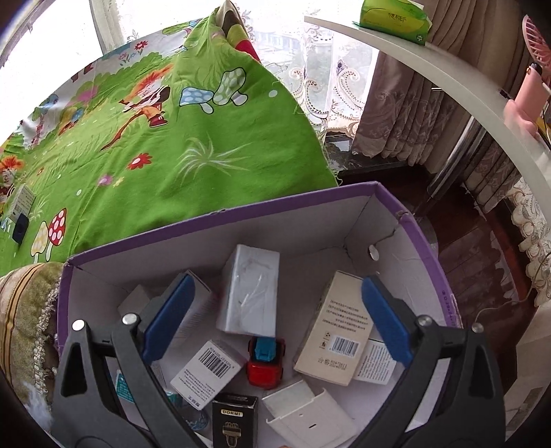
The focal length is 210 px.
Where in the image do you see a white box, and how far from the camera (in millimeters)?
(250, 293), 140 millimeters

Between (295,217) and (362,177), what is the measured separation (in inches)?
32.95

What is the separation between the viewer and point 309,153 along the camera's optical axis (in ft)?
0.574

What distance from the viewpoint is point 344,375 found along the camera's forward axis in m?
0.129

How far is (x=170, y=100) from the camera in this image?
0.270 m

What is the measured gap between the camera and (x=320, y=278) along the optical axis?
225mm

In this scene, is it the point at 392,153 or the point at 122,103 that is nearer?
the point at 122,103

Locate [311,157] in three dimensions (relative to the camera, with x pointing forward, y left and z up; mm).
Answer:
(175, -27, 49)

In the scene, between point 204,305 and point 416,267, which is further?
point 204,305

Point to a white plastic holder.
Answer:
(307,410)

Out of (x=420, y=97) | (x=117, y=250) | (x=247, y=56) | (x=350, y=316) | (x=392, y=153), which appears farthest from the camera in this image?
(x=392, y=153)

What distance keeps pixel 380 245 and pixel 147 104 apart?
1.312ft

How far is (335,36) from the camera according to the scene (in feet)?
1.366

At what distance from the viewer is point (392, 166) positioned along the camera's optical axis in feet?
2.920

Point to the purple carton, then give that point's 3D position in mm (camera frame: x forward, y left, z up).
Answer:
(241, 213), at (143, 25, 1)

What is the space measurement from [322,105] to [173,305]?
0.742m

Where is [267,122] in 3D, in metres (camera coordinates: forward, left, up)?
(0.187, 0.011, 0.087)

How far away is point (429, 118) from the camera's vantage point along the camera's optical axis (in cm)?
64.4

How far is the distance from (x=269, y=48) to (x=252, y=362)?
714 millimetres

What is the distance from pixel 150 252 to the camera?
147mm
